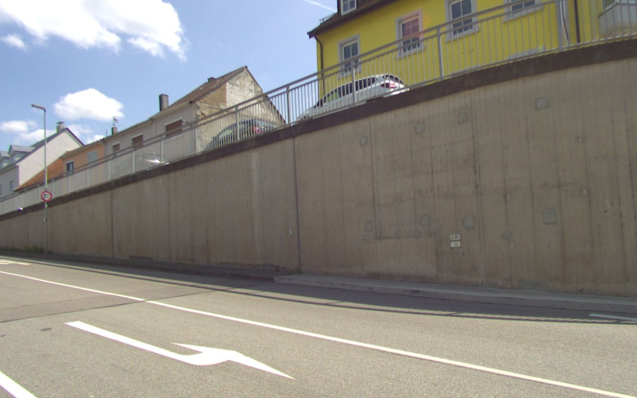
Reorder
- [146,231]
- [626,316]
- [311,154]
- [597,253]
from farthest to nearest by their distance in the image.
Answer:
1. [146,231]
2. [311,154]
3. [597,253]
4. [626,316]

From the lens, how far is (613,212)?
8.61 m

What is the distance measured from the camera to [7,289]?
12109 millimetres

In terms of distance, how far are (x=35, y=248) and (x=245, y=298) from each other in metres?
23.9

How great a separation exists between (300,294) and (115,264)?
11.8 metres

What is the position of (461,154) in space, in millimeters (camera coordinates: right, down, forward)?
(3148, -933, 10066)

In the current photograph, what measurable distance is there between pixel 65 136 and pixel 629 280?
60.6 metres

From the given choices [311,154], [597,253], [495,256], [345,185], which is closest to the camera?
[597,253]

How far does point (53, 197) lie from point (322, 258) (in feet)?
68.3

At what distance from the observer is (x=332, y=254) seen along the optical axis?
1217 centimetres

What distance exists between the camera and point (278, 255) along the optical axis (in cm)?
1353

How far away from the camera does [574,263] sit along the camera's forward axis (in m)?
8.74

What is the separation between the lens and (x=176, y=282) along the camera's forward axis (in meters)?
13.0

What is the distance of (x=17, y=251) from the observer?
30054 mm

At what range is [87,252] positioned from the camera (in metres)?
22.8

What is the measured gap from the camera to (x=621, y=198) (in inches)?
337

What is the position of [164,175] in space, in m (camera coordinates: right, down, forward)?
(-6.01, -0.89, 17.88)

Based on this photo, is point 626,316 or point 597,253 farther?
point 597,253

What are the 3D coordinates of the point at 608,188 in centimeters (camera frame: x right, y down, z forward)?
(550, -18, 866)

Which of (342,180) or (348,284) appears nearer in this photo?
(348,284)

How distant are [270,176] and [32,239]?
2204 centimetres

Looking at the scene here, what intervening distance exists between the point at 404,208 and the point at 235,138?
22.5ft

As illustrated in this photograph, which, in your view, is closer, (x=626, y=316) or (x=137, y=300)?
(x=626, y=316)
